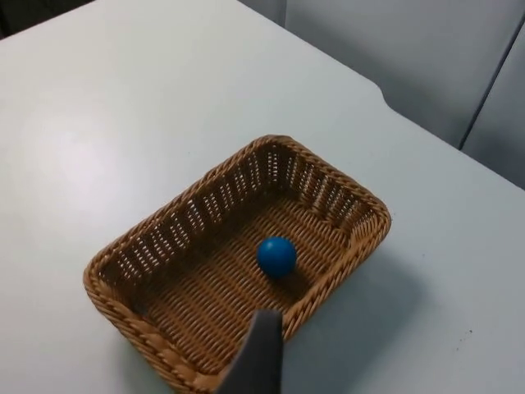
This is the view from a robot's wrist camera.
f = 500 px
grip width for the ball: 0.043 m
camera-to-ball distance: 0.532 m
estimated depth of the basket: 0.570 m
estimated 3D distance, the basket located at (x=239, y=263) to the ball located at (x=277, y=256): 0.058 m
